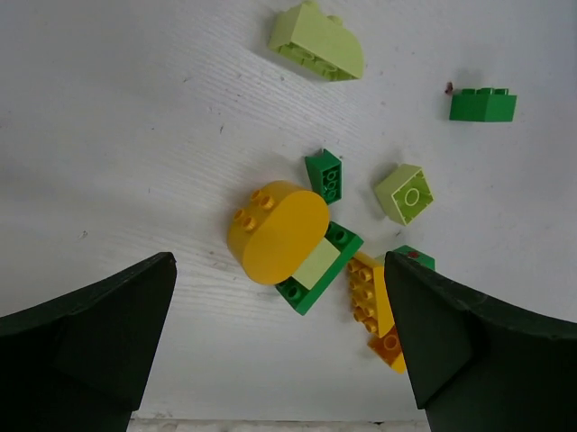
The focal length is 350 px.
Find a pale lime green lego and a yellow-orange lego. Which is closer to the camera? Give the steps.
Pale lime green lego: pixel (309, 38), depth ≈ 17.7 cm
Yellow-orange lego: pixel (283, 222), depth ≈ 20.2 cm
Compare the depths: 17.7 < 20.2
Closer to the camera: pale lime green lego
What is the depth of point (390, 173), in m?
0.266
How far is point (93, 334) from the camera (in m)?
0.090
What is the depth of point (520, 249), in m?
0.373
